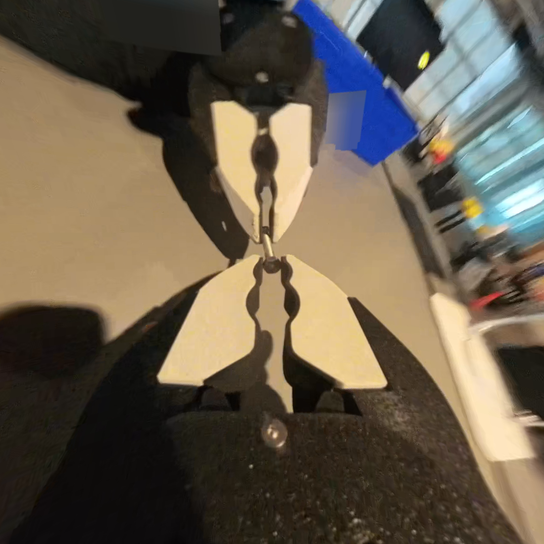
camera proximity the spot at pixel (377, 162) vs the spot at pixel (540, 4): spot at pixel (377, 162)
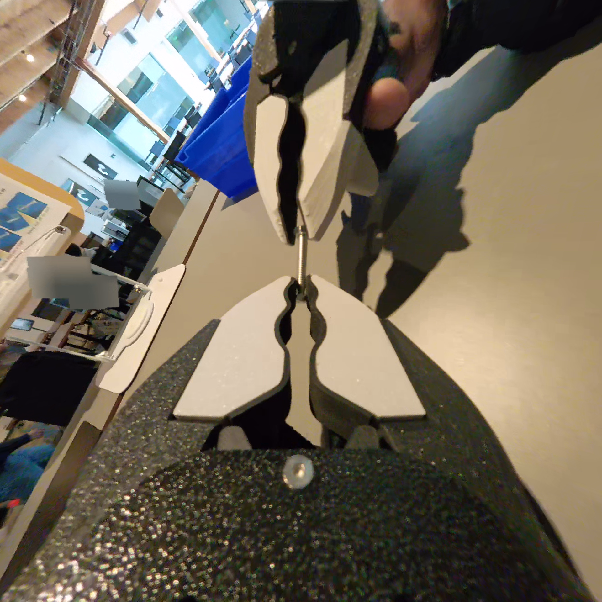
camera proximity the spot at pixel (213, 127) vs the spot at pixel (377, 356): spot at pixel (377, 356)
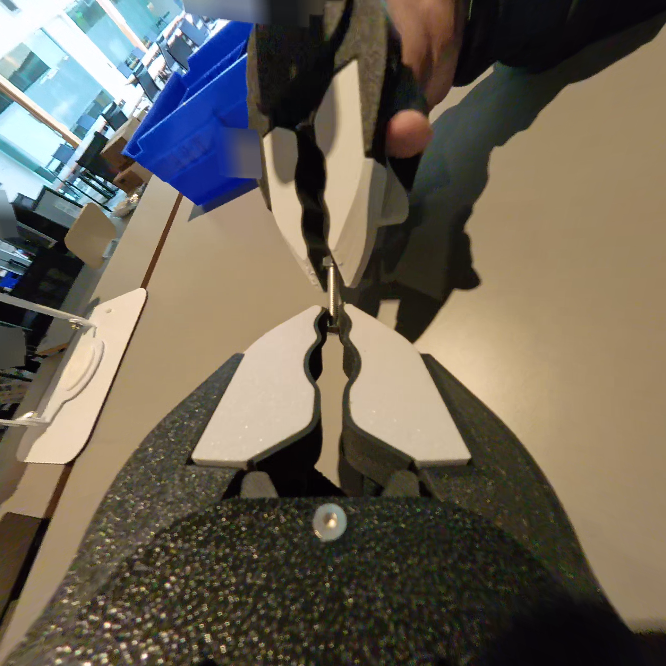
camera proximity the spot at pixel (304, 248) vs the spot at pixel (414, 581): spot at pixel (414, 581)
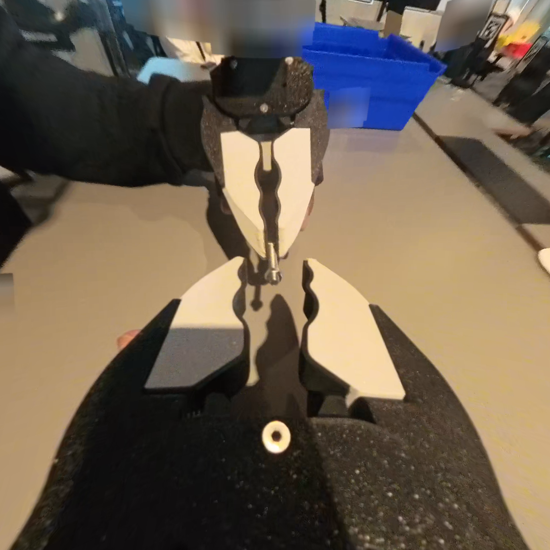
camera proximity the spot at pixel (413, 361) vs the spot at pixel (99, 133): spot at pixel (413, 361)
